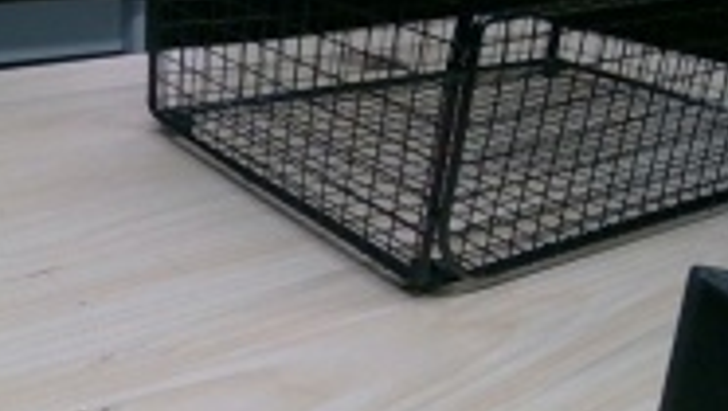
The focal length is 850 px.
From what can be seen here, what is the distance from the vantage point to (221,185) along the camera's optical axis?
381mm

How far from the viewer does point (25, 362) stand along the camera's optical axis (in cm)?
24.0

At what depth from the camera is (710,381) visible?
0.273ft

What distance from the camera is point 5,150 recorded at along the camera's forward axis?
387mm

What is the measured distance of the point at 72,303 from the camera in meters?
0.274

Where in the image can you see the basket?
[452,64]

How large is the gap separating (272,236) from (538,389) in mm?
121

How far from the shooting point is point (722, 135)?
0.530m

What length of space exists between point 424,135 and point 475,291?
16.4cm

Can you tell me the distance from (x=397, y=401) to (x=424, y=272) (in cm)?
6.5

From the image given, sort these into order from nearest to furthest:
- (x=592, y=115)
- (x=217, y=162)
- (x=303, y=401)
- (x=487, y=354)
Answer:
1. (x=303, y=401)
2. (x=487, y=354)
3. (x=217, y=162)
4. (x=592, y=115)

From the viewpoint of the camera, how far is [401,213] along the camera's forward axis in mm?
370

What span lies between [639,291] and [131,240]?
19.1 cm

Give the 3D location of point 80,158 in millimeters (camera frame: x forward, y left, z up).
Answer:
(392, 136, 23)

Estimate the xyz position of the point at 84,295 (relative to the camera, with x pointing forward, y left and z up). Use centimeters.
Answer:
(28.1, 9.6, -3.1)

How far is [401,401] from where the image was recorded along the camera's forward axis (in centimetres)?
25.3

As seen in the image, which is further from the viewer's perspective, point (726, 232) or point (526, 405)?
point (726, 232)

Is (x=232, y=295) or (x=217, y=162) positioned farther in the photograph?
(x=217, y=162)
